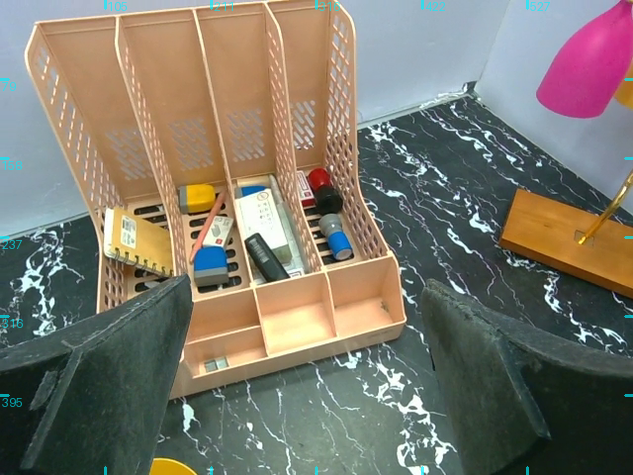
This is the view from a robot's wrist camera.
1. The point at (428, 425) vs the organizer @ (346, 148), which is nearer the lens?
It looks like the point at (428, 425) is nearer.
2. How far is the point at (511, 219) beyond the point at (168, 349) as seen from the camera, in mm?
Close to 446 millimeters.
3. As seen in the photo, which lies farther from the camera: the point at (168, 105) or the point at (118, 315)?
I think the point at (168, 105).
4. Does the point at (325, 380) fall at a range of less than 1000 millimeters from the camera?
Yes
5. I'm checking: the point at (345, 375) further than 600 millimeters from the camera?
No
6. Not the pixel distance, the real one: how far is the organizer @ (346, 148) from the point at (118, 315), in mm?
They're about 445 millimeters apart.
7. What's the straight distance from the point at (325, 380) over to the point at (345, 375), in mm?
I get 24 millimeters.
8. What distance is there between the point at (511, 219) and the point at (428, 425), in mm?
Looks like 328 millimeters.
